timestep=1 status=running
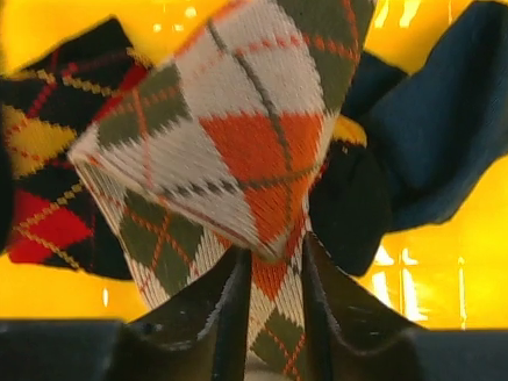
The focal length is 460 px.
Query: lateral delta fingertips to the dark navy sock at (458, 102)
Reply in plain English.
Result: 80 mm right or so.
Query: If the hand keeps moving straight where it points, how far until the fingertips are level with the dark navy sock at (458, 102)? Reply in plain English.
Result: Something like 73 mm.
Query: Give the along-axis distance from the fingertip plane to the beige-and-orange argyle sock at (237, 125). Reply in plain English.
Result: 6 mm.
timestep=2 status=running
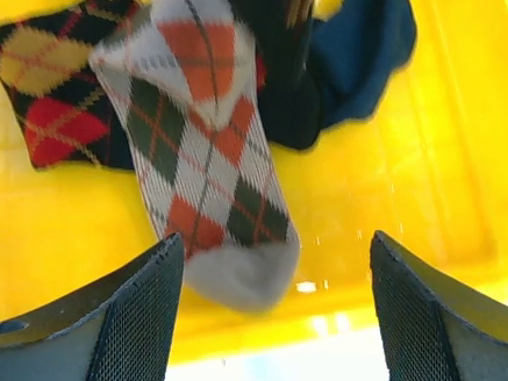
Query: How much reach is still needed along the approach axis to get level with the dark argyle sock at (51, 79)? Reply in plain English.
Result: It's 103 mm.
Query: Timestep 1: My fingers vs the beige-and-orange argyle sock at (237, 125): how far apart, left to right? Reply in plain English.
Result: Approximately 9 mm left.
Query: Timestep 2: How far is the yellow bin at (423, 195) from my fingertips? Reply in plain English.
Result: That's about 165 mm.
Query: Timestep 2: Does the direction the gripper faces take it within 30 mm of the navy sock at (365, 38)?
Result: No.
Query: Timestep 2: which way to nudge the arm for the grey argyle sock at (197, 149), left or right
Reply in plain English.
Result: Left, no doubt.
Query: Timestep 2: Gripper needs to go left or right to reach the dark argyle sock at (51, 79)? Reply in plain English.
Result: For the dark argyle sock at (51, 79), it's left.
